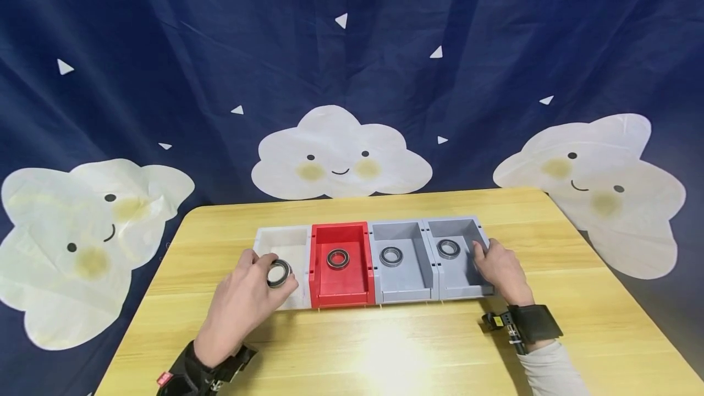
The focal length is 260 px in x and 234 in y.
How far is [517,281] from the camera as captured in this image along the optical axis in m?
0.436

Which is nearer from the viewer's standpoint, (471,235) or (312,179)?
(471,235)

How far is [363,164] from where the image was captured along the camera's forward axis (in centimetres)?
65.2

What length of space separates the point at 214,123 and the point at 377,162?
1.230ft

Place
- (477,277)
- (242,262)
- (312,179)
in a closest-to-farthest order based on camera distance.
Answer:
(242,262)
(477,277)
(312,179)

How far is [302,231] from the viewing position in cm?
58.4

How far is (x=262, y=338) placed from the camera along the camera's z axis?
486mm

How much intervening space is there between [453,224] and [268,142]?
1.583 feet

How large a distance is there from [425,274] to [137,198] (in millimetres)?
673

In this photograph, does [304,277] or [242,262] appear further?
[304,277]

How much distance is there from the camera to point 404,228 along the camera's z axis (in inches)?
23.08

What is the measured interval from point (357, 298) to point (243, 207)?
42.4 cm

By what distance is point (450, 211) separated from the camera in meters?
0.681

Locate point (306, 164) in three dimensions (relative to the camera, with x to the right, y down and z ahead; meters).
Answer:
(-0.117, -0.092, 0.637)

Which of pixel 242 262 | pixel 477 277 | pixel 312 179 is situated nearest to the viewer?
pixel 242 262

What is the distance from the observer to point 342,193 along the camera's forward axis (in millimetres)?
720

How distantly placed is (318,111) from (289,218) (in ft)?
1.024

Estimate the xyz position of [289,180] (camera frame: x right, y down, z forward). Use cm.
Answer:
(-16.8, -5.0, 67.8)

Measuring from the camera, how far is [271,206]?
722mm

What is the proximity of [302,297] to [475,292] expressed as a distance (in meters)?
0.331

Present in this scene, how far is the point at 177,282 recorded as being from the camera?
0.583 metres

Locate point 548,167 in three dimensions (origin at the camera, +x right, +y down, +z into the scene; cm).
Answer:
(49.5, -8.4, 65.6)
